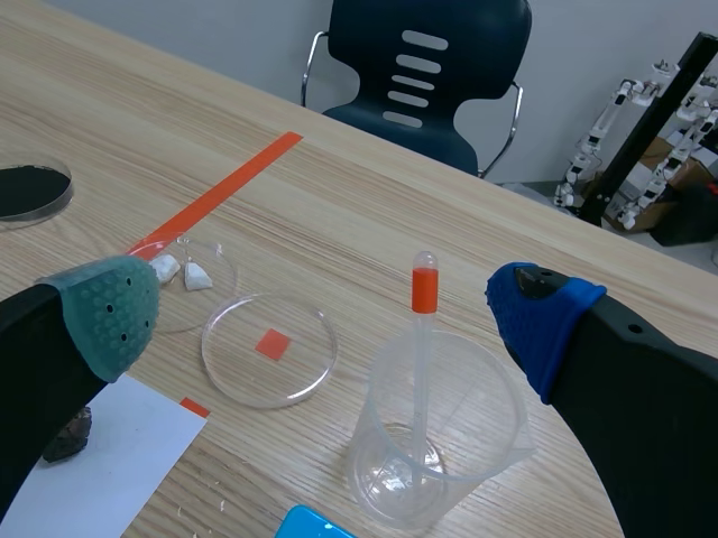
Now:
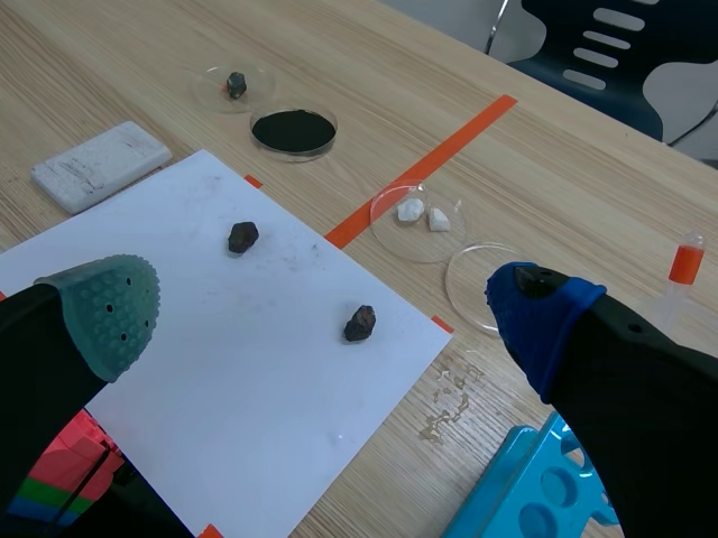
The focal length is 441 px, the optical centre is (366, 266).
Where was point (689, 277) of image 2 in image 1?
[429, 305]
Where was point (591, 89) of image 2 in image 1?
[410, 127]
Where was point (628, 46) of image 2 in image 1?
[432, 87]
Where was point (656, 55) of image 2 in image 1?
[458, 93]
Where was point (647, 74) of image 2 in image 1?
[455, 111]
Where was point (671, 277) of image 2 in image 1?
[414, 307]
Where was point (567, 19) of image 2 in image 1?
[374, 65]
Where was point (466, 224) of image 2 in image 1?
[235, 276]
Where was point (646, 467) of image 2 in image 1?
on the gripper
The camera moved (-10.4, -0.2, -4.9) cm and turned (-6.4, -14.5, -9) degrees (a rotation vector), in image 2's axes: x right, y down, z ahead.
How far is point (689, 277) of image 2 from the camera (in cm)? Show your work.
In image 1: (429, 305)
Lens distortion: small
Corrected for the turn = (429, 305) rotated by (6.4, 14.5, 9) degrees = (545, 276)
Parallax in x = 545 - 689 = -144 px
Pixels from centre = 545 - 366 = 179 px
Depth = (focal length * move right - pixels from centre * move ahead) / parallax = (441 * (-10.4) - 179 * (-4.9)) / (-144) = (-4586.4 - (-877.1)) / (-144) = -3709.3 / (-144) = 25.8 cm
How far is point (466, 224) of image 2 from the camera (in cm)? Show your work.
In image 1: (235, 276)
Lens distortion: small
Corrected for the turn = (235, 276) rotated by (6.4, 14.5, 9) degrees = (353, 216)
Parallax in x = 353 - 466 = -113 px
Pixels from centre = 353 - 366 = -13 px
Depth = (focal length * move right - pixels from centre * move ahead) / parallax = (441 * (-10.4) - (-13) * (-4.9)) / (-113) = (-4586.4 - 63.7) / (-113) = -4650.1 / (-113) = 41.2 cm
